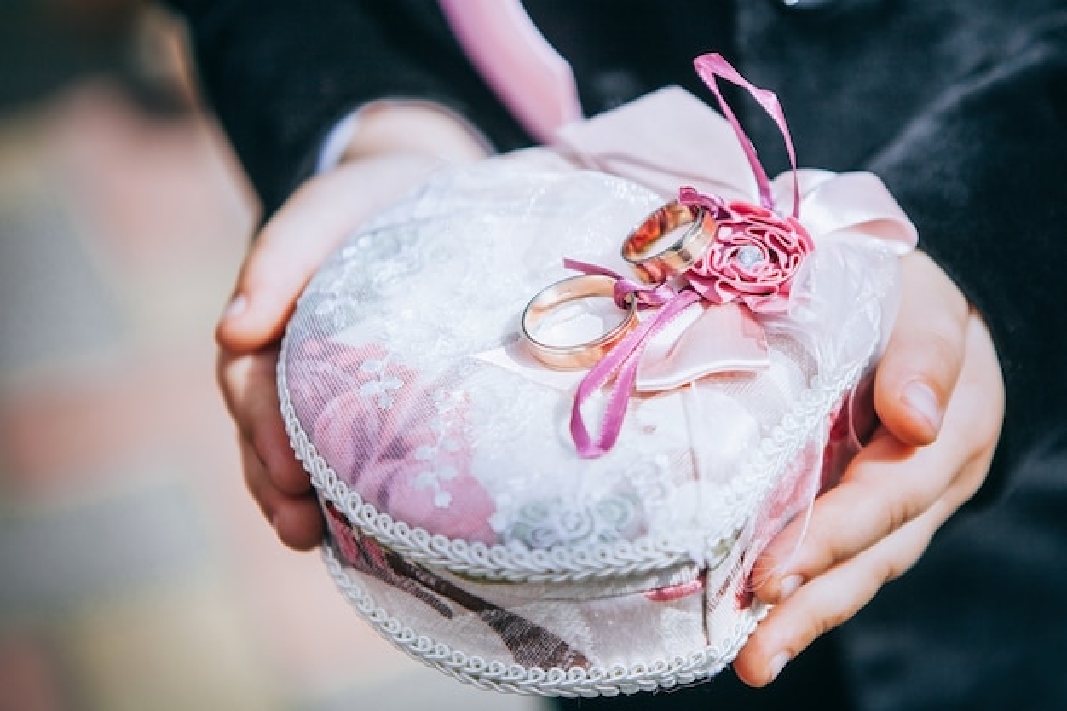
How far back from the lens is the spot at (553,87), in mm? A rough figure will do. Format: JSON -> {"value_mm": 372}
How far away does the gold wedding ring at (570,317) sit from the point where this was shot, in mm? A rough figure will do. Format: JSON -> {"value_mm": 308}
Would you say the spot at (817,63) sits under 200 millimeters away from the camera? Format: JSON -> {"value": false}
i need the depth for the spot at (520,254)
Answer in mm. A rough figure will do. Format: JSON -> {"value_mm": 319}
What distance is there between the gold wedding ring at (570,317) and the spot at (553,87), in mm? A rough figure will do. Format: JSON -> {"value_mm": 81}
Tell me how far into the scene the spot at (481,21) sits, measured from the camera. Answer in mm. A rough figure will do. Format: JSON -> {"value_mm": 384}
